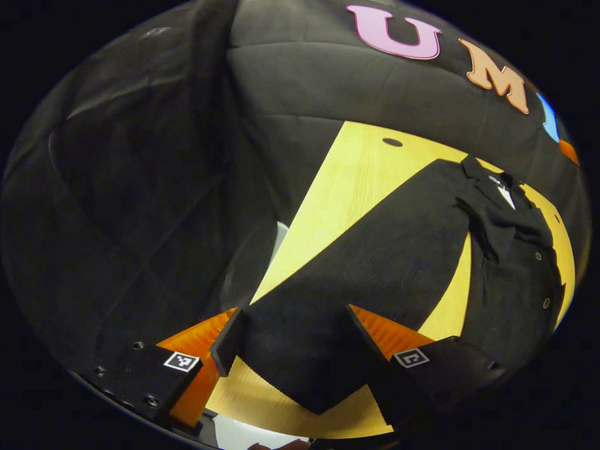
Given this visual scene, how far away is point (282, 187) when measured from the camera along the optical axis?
0.865m

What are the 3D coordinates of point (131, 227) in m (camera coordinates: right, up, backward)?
(-0.326, -0.005, -0.281)

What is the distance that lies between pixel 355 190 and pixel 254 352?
249 millimetres

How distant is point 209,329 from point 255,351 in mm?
48

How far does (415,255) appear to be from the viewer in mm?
184

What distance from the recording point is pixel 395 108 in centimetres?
47.7

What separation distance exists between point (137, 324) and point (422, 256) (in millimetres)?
557

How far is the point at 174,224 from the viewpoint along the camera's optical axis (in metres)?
0.405

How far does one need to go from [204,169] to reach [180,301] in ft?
1.374

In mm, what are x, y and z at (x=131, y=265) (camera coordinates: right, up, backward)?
(-340, -93, -285)

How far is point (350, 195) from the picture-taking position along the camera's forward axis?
0.853ft

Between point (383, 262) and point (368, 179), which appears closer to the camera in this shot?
point (383, 262)

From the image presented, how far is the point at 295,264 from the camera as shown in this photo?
187mm

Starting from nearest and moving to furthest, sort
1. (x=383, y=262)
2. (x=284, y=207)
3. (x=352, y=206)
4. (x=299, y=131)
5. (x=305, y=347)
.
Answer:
(x=305, y=347)
(x=383, y=262)
(x=352, y=206)
(x=299, y=131)
(x=284, y=207)

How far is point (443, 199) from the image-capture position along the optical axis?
0.816 feet

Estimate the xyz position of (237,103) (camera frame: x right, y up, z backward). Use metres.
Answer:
(-0.223, 0.508, -0.570)

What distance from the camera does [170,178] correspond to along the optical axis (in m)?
0.365

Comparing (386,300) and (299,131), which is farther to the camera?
(299,131)

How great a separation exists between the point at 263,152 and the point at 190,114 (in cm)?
38.6

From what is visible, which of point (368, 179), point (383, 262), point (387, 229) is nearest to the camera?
point (383, 262)

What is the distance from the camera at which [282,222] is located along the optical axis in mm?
1078

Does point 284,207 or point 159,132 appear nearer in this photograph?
point 159,132

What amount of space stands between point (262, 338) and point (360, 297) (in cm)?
9.0
